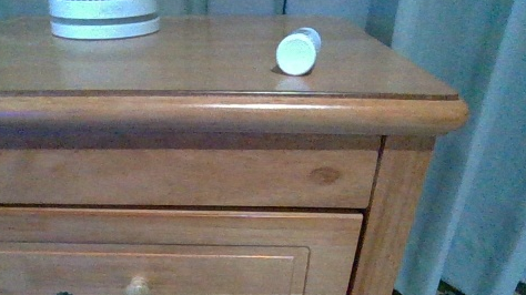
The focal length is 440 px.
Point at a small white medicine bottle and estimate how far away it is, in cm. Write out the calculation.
Position in the image: (296, 51)
Edge pixels: (298, 29), (298, 75)
Size in the image = 75 − 29 = 46 px
Real size ≈ 3.4 cm
Distance = focal length × real size ÷ size in the image = 440 × 3.4 ÷ 46 = 32.5 cm
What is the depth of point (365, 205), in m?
0.353
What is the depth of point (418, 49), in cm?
61.8
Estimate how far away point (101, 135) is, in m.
0.324
